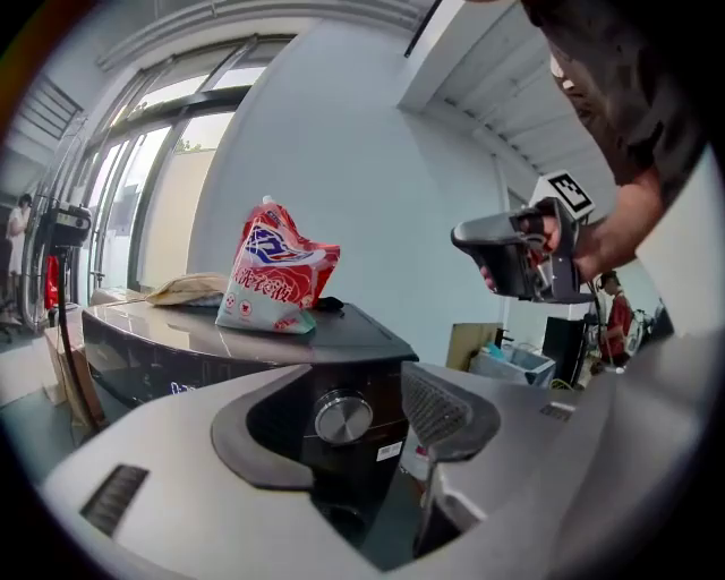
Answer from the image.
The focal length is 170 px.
- How far back from the lens is the silver dial at (x=341, y=417)? I need it in metres. A rough figure will do. Tell me briefly.
- Around 0.16 m.
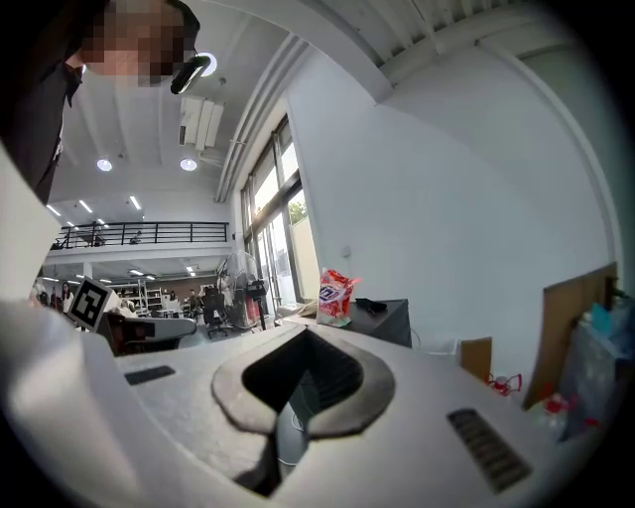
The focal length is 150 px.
- How far back from the lens is the machine at (x=385, y=319)? I need it in metres. A rough figure will do. Tell me briefly.
- Around 0.52 m.
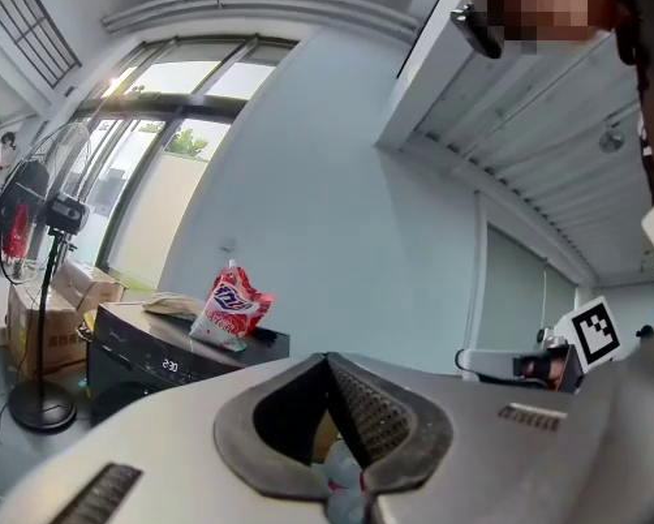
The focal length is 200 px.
- How far back from the lens is the surface at (x=477, y=168)? I need it in metres. A rough figure will do. Tell me briefly.
- Around 1.56 m.
